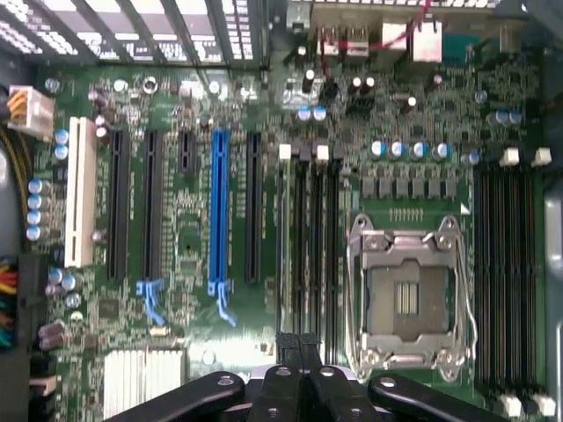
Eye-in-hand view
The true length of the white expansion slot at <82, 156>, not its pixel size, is 8.6cm.
